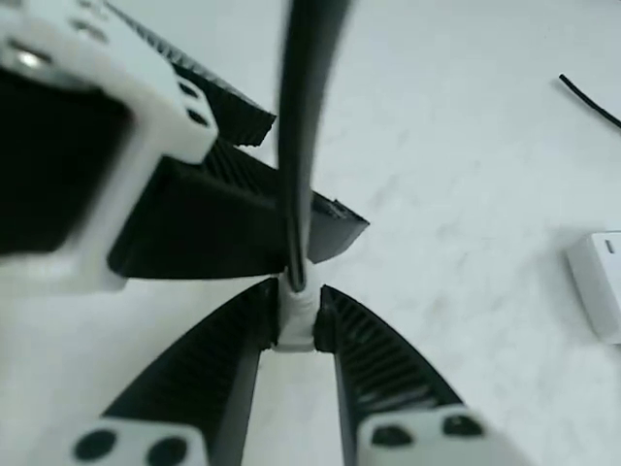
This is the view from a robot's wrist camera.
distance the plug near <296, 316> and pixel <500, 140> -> 20.5cm
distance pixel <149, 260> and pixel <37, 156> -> 2.8cm
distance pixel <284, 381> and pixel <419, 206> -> 11.8cm
